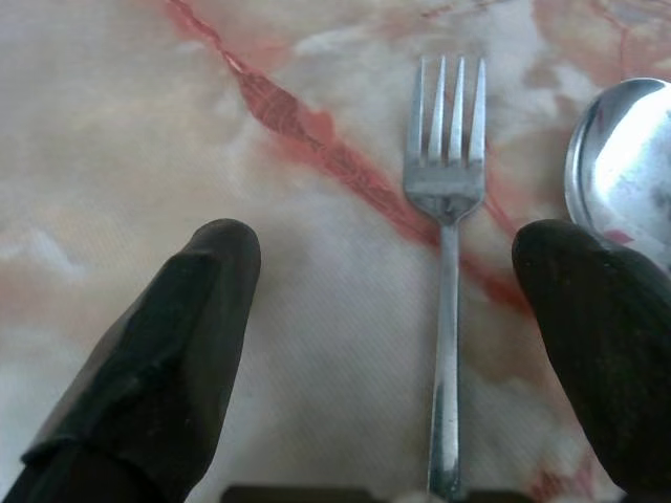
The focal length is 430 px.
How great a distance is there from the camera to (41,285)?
11.4cm

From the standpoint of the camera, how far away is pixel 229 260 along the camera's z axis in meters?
0.081

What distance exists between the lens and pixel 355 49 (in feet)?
0.508

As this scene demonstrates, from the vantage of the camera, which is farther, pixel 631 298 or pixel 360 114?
pixel 360 114

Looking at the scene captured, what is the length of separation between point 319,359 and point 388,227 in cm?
4.1

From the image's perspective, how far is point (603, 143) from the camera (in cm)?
12.0

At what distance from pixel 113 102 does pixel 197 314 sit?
0.390ft

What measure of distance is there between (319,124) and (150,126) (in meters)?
0.057

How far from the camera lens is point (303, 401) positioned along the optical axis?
0.320ft

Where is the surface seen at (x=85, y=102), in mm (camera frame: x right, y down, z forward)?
(-88, -51, 149)

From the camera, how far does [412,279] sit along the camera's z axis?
11.0 cm

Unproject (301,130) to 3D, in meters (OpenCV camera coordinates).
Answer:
(-0.011, -0.038, 0.137)

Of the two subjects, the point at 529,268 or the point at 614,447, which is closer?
the point at 614,447

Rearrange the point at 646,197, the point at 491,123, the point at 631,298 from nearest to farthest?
the point at 631,298 < the point at 646,197 < the point at 491,123

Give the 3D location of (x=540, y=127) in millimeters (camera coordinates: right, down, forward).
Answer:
(65, -37, 132)

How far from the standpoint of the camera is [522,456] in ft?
0.296

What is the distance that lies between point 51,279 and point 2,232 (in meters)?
0.025

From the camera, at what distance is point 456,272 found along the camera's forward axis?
109 mm

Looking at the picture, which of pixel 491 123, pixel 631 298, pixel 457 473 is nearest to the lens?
pixel 631 298

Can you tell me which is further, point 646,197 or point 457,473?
point 646,197

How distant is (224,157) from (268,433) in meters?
0.082

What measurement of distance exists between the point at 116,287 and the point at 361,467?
7.7 cm

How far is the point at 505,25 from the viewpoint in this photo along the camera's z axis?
0.517 feet
